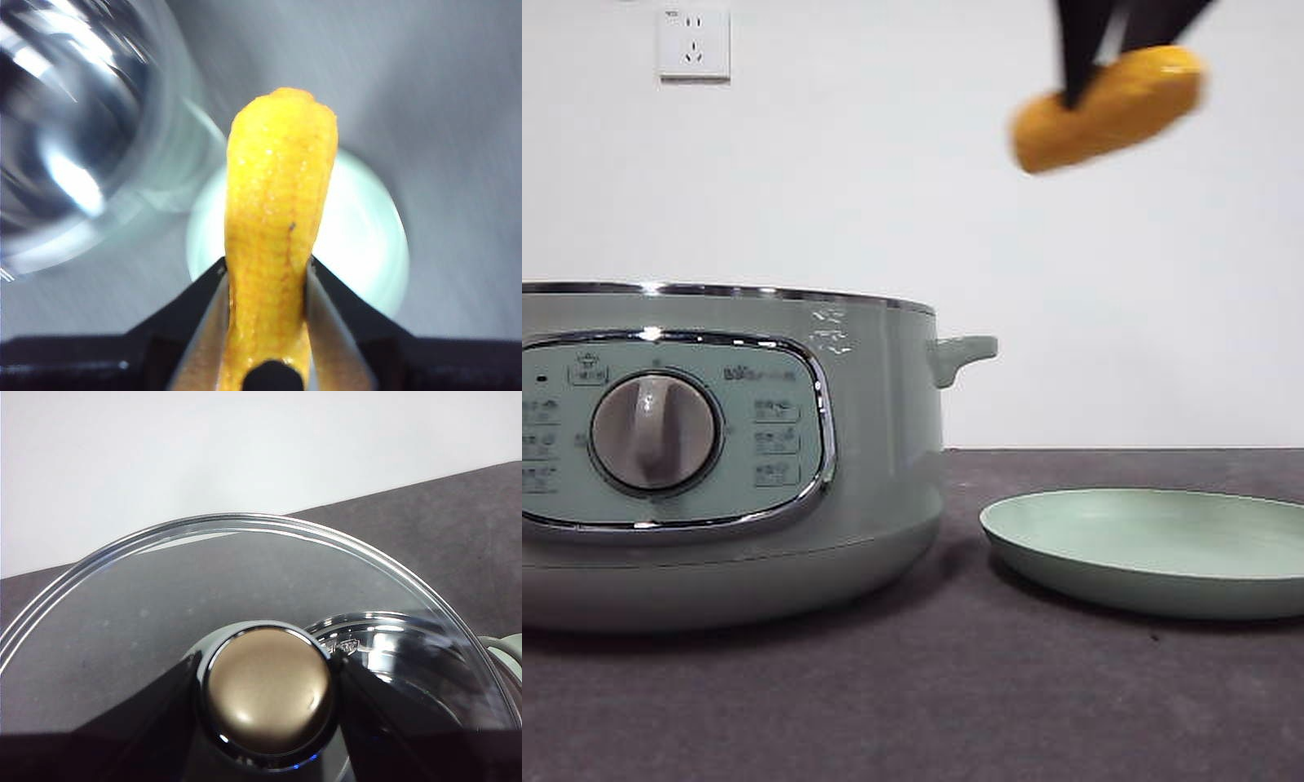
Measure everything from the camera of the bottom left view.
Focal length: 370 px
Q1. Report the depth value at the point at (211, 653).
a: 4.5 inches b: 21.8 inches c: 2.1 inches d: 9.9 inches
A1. a

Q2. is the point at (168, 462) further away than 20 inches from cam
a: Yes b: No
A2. a

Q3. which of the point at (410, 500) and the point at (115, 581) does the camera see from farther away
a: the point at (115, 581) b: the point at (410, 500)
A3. b

